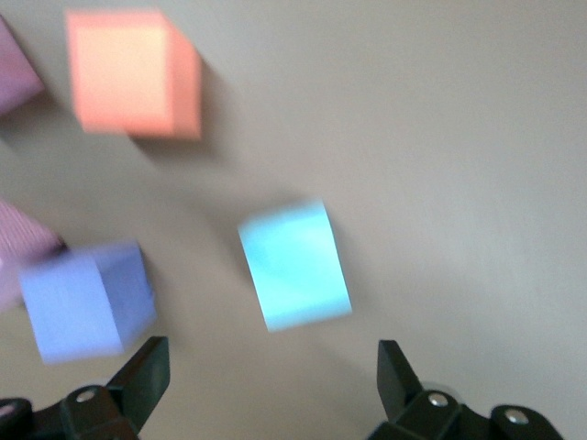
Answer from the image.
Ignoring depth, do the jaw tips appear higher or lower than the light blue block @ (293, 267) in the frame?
lower
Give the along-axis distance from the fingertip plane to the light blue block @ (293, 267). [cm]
7.1
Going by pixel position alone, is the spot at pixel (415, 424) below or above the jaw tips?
below
